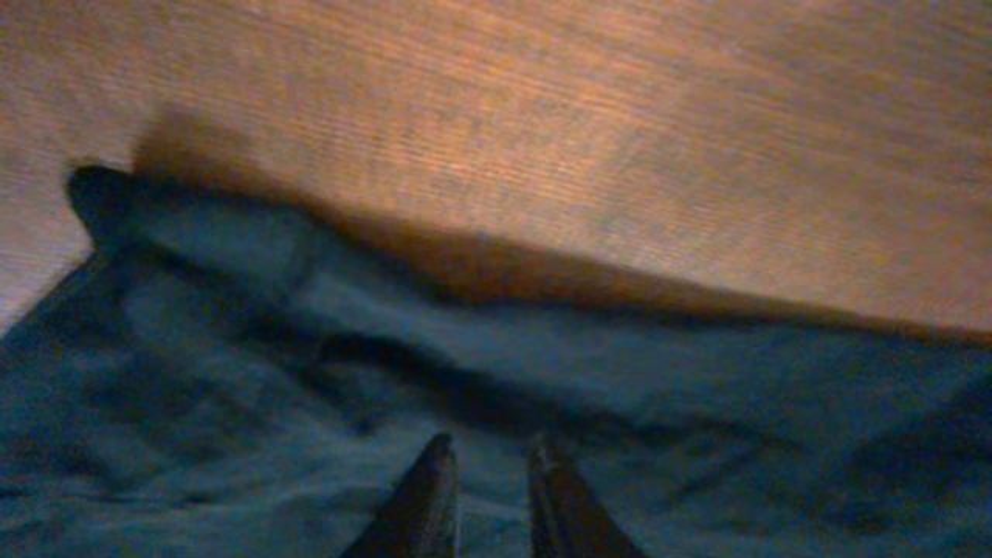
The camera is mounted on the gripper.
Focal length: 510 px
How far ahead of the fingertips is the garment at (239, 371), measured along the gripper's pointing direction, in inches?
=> Along where the gripper points, the separation between its tips and the garment at (239, 371) is 1.7 in.
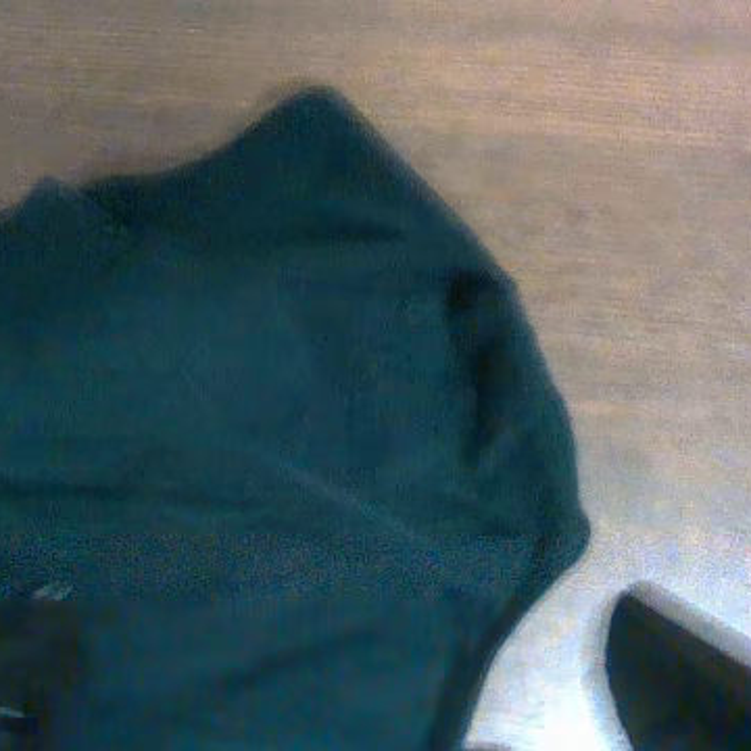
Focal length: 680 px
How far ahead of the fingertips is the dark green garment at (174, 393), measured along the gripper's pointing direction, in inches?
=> Along where the gripper points, the separation between its tips and the dark green garment at (174, 393) is 5.7 in.
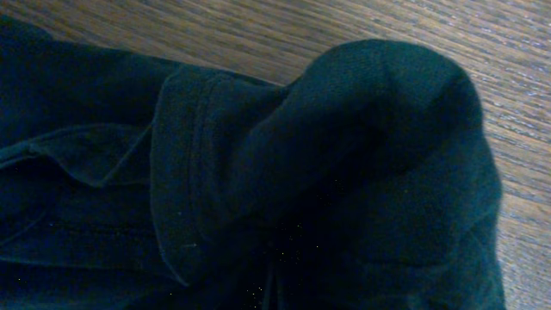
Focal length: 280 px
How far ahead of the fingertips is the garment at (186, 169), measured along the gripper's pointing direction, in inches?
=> Along where the gripper points, the separation between its tips and the garment at (186, 169) is 0.4 in.
